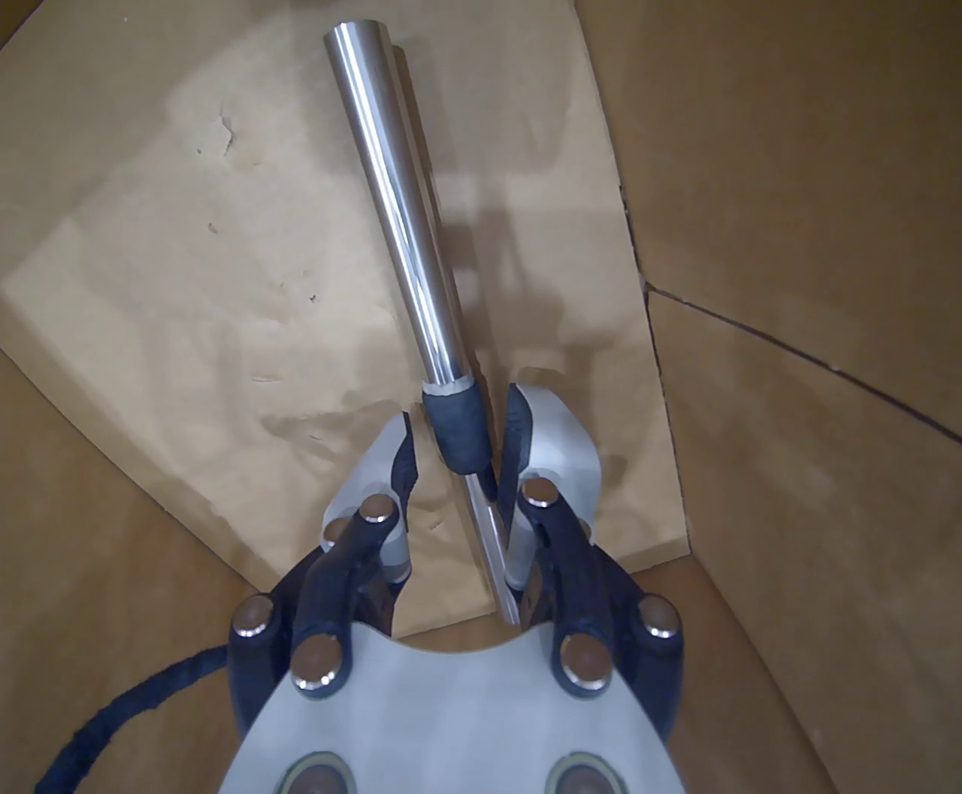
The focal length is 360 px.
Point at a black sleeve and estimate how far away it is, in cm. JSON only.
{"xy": [458, 431], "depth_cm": 12.5}
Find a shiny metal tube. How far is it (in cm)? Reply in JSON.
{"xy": [398, 225], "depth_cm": 9.7}
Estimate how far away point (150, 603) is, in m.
0.146
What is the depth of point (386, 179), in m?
0.092
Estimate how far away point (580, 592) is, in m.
0.065
